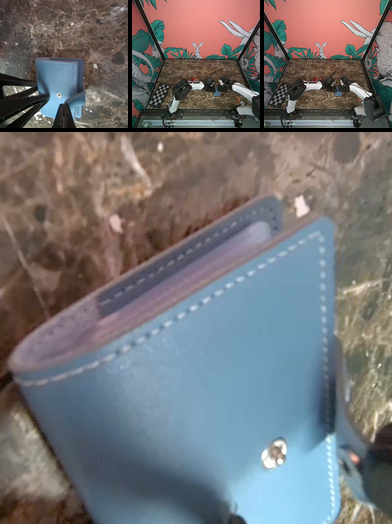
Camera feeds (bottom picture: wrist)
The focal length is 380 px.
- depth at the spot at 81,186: 2.9 in.
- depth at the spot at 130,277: 3.2 in.
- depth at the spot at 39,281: 2.9 in.
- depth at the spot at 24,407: 3.0 in.
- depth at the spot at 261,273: 3.2 in.
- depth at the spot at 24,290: 2.8 in.
